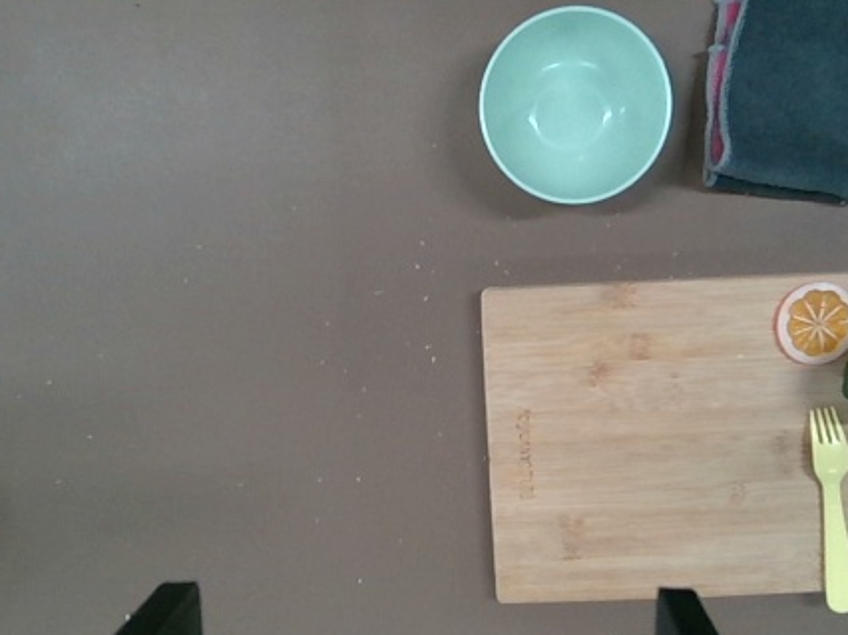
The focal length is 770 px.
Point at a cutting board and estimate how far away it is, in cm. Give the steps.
Position in the image: (647, 403)
Opposite edges: (716, 279), (728, 594)
Size in pixels = sqrt((728 - 716)^2 + (594 - 279)^2) = 315 px
True size: about 23.7 cm
Depth = focal length * true size / size in pixels = 770 * 23.7 / 315 = 57.9 cm
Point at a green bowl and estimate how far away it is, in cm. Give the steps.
Position in the image: (576, 88)
Opposite edges: (576, 6), (576, 204)
Size in pixels = 204 - 6 = 198 px
True size: about 12.1 cm
Depth = focal length * true size / size in pixels = 770 * 12.1 / 198 = 47.1 cm
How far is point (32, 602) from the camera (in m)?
0.608
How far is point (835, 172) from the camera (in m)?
0.514
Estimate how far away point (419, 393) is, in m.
0.569
